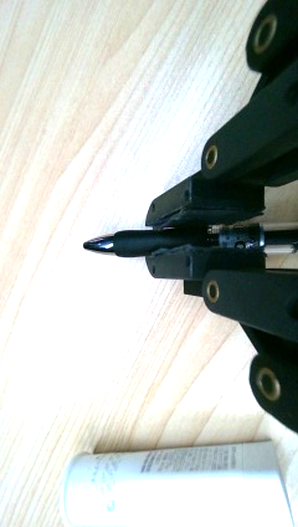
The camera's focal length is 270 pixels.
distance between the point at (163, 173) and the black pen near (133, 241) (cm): 4
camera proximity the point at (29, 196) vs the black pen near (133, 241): black pen near (133, 241)
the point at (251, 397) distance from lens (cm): 11
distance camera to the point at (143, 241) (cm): 9
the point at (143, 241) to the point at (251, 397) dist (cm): 8
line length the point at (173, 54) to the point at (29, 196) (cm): 10
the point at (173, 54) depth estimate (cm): 12
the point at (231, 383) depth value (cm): 11
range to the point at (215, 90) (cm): 11
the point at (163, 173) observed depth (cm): 12
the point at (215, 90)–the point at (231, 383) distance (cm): 12
